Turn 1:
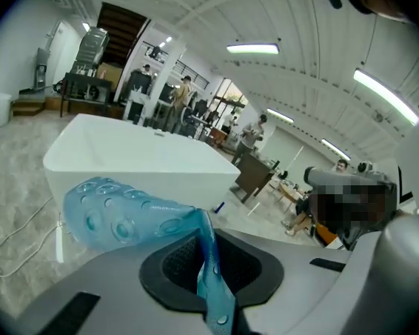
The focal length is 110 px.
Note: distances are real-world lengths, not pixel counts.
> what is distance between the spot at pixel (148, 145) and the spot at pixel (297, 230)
About 2.75 m.
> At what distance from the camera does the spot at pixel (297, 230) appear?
1.69 m.
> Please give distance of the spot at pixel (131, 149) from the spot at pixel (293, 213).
roughly 4.16 m
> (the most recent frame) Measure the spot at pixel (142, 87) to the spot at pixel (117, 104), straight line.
My estimate is 0.80 m.
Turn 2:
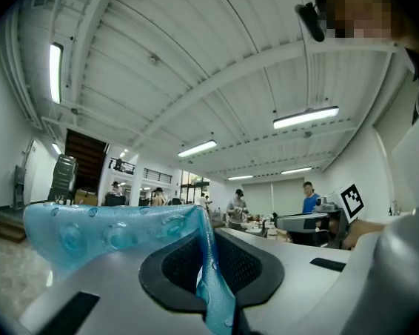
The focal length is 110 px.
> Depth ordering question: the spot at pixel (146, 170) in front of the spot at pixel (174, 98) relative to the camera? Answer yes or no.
no
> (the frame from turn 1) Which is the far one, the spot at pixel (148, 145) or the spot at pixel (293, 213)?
The spot at pixel (293, 213) is the farther one.
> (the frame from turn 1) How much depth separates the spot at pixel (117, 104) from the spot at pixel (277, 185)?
It's 2.30 m deeper.
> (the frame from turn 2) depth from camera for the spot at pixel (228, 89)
Its depth is about 1.55 m.
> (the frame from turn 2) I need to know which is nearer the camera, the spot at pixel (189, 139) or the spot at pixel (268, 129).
Going with the spot at pixel (268, 129).
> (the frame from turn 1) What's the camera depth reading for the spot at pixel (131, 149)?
It's roughly 0.54 m from the lens.
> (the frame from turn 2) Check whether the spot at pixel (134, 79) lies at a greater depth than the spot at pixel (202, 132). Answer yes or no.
no
